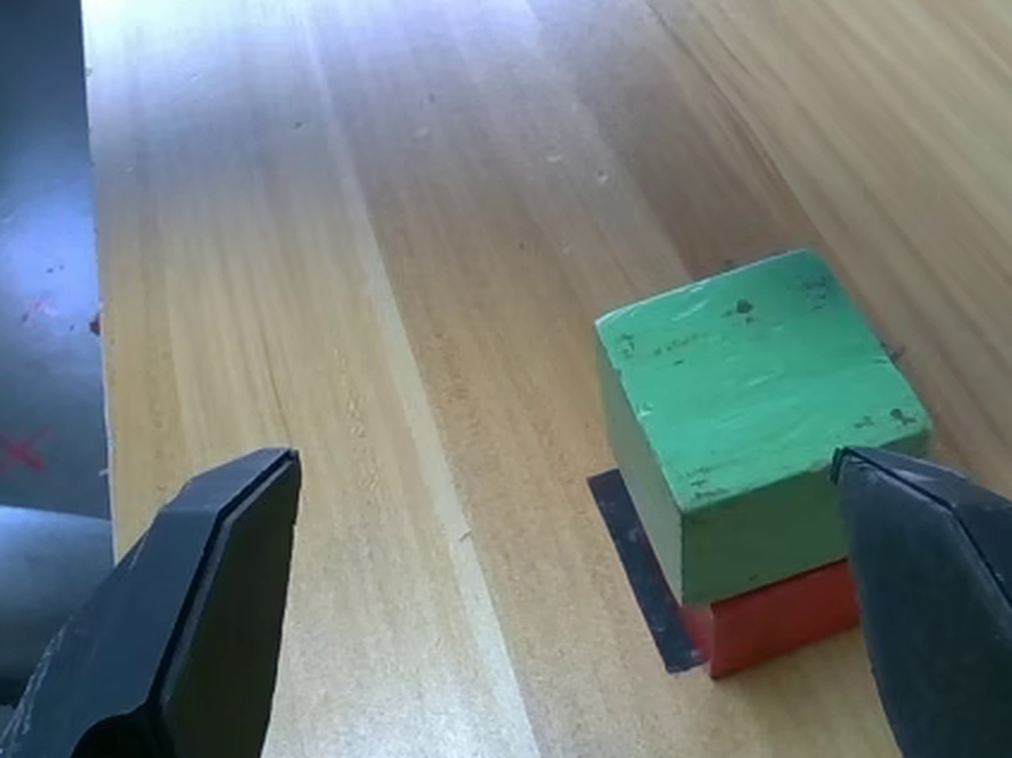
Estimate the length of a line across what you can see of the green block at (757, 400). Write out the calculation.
Real span: about 5.5 cm
Edge pixels: (714, 278), (817, 566)
Span in pixels = sqrt((817 - 714)^2 + (566 - 278)^2) = 306 px
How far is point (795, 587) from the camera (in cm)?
17.6
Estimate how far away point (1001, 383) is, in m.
0.232
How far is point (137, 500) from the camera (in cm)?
25.9
